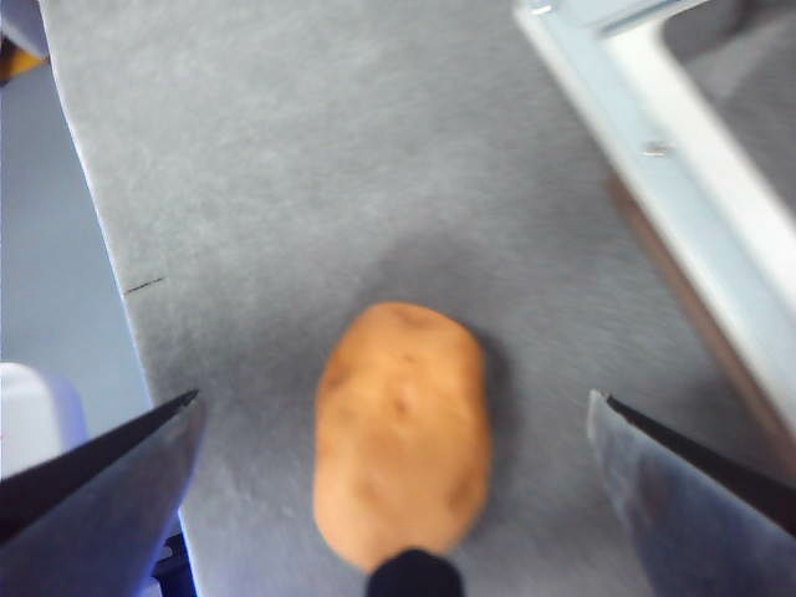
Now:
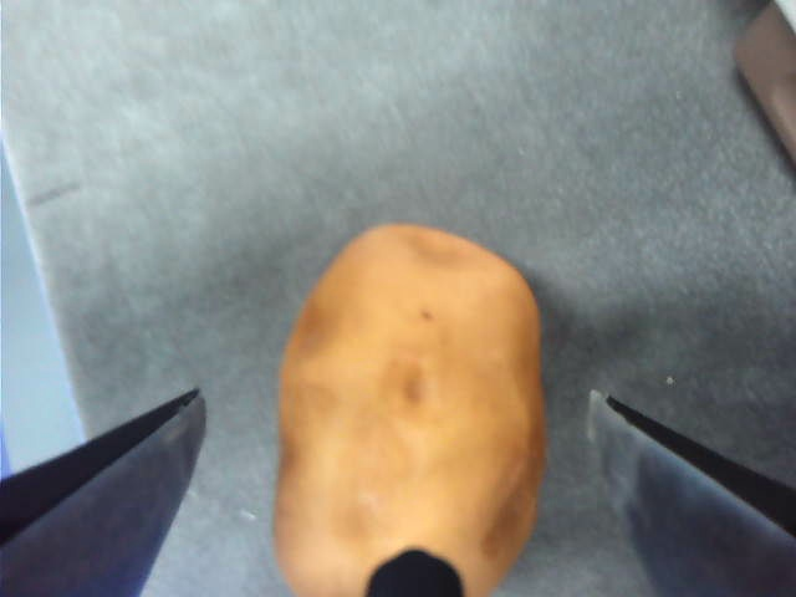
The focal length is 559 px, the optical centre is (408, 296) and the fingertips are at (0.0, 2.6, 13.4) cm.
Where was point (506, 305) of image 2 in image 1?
[459, 352]
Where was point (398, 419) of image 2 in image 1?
[393, 425]
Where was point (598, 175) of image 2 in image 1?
[524, 265]
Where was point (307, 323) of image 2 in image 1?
[333, 366]
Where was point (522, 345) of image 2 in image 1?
[470, 377]
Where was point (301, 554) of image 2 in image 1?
[332, 519]
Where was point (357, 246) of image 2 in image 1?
[363, 316]
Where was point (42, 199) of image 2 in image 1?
[137, 288]
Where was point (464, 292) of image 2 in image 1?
[432, 344]
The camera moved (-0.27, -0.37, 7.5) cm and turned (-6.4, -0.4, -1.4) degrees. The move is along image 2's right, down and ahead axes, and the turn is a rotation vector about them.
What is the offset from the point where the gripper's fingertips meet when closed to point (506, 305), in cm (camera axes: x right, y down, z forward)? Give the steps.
In image 1: (459, 352)
Lens distortion: small
Corrected for the turn = (459, 352) rotated by (6.4, 0.4, 1.4) degrees = (462, 291)
Shift in x = 462 - 506 = -44 px
Pixels from centre = 462 - 408 = 54 px
Depth = (focal length * move right - pixels from centre * move ahead) / shift = (559 * (-0.27) - 54 * 7.5) / (-44) = (-150.93 - 405) / (-44) = -555.93 / (-44) = 12.6 cm
Right of the camera = (x - centre x) * depth / focal length = (506 - 408) * 12.6 / 559 = 2.2 cm
Down from the camera = (y - centre y) * depth / focal length = (305 - 296) * 12.6 / 559 = 0.2 cm
Offset = (right, down, depth) - fingertips = (2.2, 0.2, 12.6) - (0.0, 2.6, 13.4) = (2.2, -2.4, -0.8) cm
If I closed now, would that point be between the fingertips? no
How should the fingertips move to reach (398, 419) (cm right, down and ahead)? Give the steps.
In image 1: (393, 425)
Lens distortion: small
Corrected for the turn = (393, 425) rotated by (6.4, 0.4, 1.4) degrees = (395, 360)
Shift in y = 360 - 419 = -59 px
Pixels from centre = 360 - 296 = 64 px
Depth = (focal length * move down - pixels from centre * move ahead) / shift = (559 * (-0.37) - 64 * 7.5) / (-59) = (-206.83 - 480) / (-59) = -686.83 / (-59) = 11.6 cm
Right of the camera = (x - centre x) * depth / focal length = (398 - 408) * 11.6 / 559 = -0.2 cm
Down from the camera = (y - centre y) * depth / focal length = (419 - 296) * 11.6 / 559 = 2.6 cm
Offset = (right, down, depth) - fingertips = (-0.2, 2.6, 11.6) - (0.0, 2.6, 13.4) = (-0.2, 0.0, -1.8) cm
If I closed now, would that point be between the fingertips? yes
